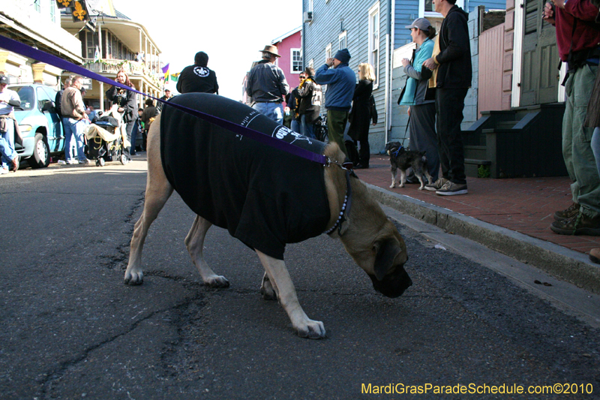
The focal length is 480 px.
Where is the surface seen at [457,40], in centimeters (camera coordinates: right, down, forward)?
(184, -187, 559)

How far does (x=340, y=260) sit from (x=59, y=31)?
2295 centimetres

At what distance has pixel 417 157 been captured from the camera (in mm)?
6680

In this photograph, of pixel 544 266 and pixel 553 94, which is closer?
pixel 544 266

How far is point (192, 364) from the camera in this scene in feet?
6.63

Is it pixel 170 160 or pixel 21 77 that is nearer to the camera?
pixel 170 160

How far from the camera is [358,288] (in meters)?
3.08

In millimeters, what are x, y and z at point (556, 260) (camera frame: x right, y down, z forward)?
(1785, 417, 3318)

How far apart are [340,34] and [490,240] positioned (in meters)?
19.4

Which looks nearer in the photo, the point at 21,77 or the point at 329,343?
the point at 329,343

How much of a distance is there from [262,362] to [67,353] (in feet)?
2.79

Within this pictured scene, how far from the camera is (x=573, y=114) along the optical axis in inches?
151

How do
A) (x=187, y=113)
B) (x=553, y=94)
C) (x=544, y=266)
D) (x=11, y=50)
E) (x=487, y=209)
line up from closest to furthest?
(x=11, y=50), (x=187, y=113), (x=544, y=266), (x=487, y=209), (x=553, y=94)

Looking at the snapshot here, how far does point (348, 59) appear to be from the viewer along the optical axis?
354 inches

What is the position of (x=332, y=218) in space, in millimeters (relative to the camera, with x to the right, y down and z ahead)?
(165, 91, 2412)

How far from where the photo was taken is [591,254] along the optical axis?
122 inches

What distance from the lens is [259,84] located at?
27.3 ft

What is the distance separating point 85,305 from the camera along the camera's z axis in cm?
263

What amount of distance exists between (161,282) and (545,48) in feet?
28.7

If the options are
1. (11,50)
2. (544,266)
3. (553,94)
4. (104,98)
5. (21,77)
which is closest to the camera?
(11,50)

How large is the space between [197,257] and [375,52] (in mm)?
16000

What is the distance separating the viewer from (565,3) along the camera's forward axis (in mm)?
3781

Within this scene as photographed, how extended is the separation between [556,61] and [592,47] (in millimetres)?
5722
